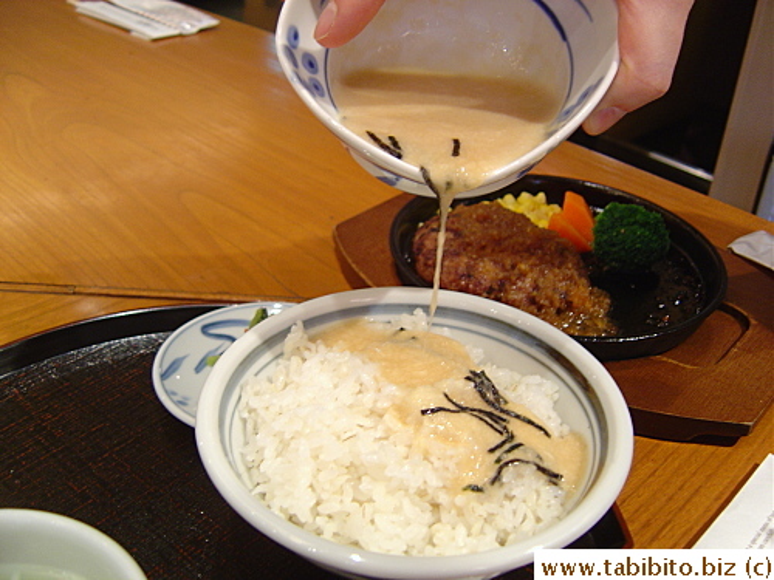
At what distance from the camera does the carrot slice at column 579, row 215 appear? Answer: 58.7 centimetres.
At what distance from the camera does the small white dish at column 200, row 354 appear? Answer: 48.1 centimetres.
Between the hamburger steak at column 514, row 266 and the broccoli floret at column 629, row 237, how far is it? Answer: 6.3 centimetres.
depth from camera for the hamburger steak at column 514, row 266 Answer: 53.7 centimetres.
